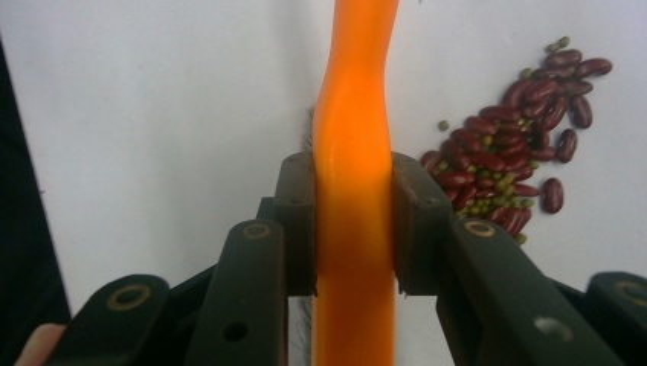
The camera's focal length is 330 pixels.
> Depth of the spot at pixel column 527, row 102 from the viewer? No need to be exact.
~15 centimeters
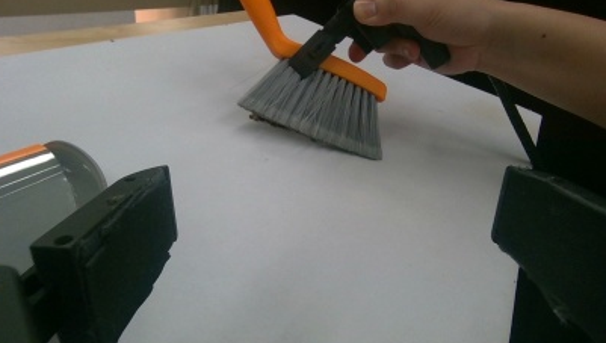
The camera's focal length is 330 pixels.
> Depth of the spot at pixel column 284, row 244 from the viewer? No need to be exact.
~22 centimeters
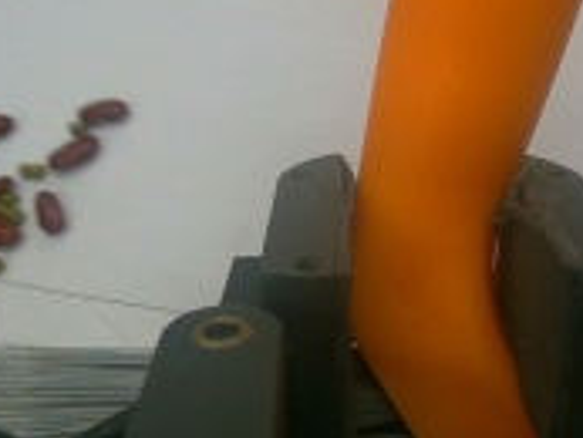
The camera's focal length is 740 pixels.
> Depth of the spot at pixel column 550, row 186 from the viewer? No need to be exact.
~9 centimeters
